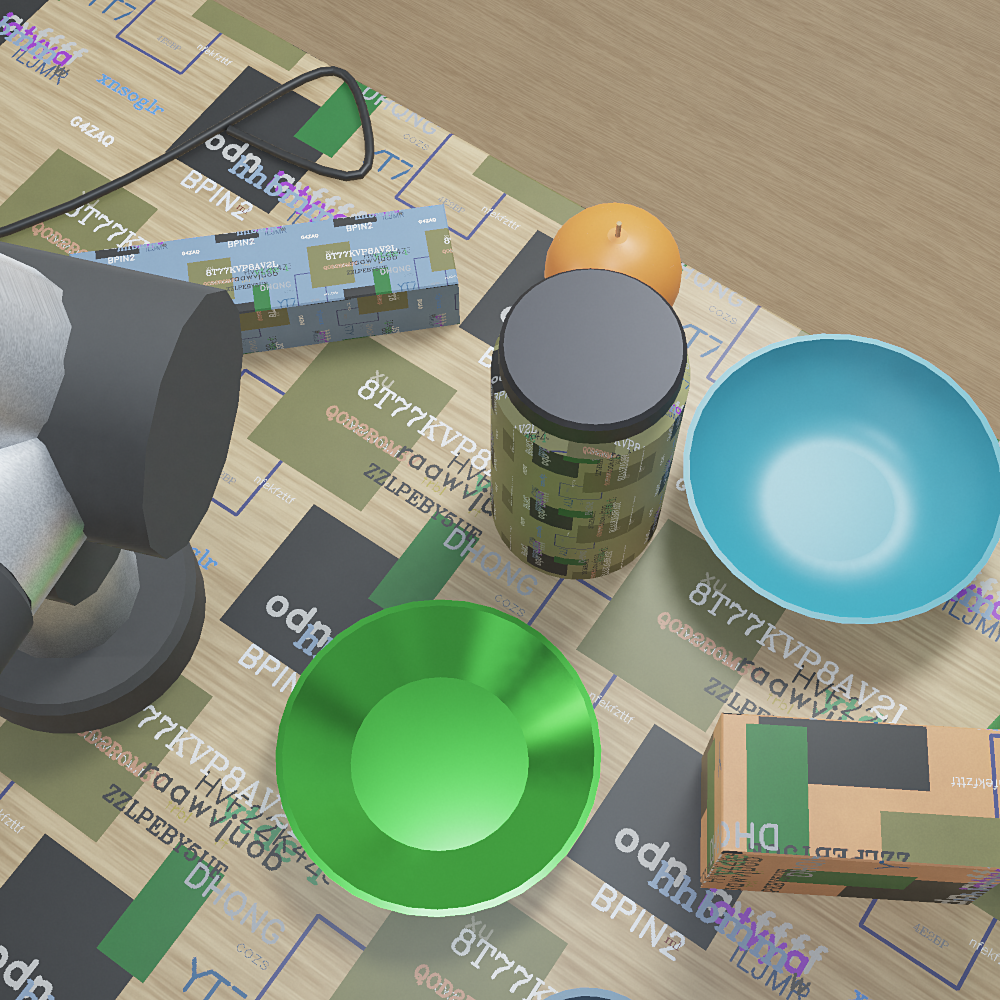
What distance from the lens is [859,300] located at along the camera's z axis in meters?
1.603

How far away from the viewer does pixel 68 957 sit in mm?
672

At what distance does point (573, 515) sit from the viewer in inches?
26.66

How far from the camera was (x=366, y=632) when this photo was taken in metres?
0.716

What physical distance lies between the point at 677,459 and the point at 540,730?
0.159m

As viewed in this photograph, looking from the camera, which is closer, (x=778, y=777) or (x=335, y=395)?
(x=778, y=777)

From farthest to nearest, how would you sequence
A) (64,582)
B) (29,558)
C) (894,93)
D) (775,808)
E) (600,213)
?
(894,93) → (600,213) → (775,808) → (64,582) → (29,558)

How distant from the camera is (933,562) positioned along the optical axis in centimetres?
73.8

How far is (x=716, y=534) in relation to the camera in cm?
73.4

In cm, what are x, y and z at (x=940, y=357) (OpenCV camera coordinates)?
(44.5, -14.4, 157.4)

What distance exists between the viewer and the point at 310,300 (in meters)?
0.769

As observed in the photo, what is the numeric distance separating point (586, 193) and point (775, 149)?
0.702 ft

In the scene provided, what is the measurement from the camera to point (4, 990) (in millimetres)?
666

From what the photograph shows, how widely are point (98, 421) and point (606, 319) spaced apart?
234 millimetres

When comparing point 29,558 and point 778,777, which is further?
point 778,777

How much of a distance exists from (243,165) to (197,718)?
31.4 cm

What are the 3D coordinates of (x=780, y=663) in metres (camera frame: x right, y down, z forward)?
(0.132, 0.077, 0.731)
